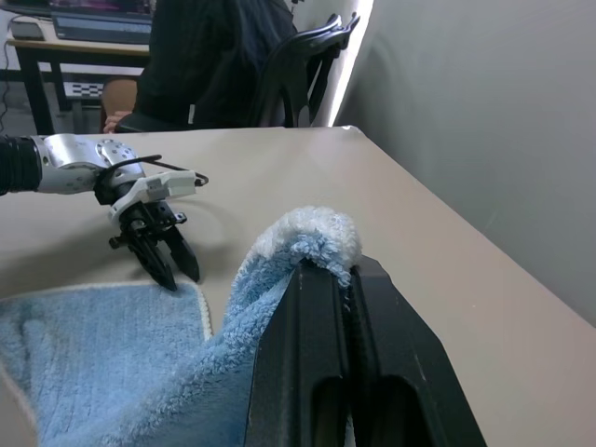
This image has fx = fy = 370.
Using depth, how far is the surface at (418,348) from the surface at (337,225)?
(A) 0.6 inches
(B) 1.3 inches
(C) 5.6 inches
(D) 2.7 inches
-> B
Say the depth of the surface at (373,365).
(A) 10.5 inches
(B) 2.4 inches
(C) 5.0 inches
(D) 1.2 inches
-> B
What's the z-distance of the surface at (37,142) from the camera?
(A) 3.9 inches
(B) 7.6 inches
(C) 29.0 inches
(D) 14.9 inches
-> D
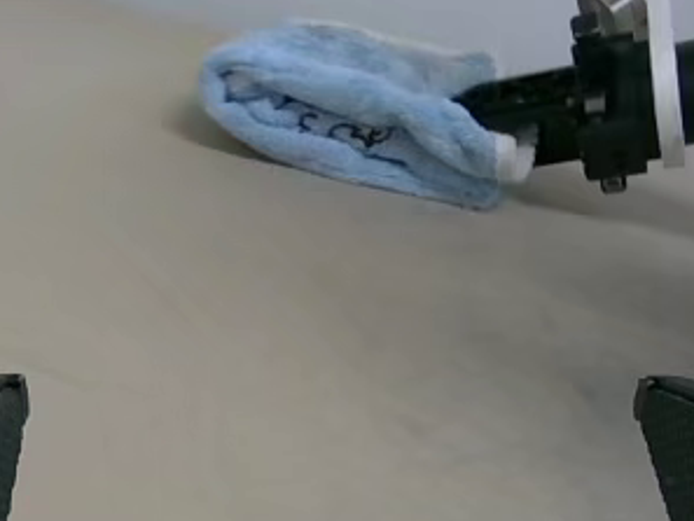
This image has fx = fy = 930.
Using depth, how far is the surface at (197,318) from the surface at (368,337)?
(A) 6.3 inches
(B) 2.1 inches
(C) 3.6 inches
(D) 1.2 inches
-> B
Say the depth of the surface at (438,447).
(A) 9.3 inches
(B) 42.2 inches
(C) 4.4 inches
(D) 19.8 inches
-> A
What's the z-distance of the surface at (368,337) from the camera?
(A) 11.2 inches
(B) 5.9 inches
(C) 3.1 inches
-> A
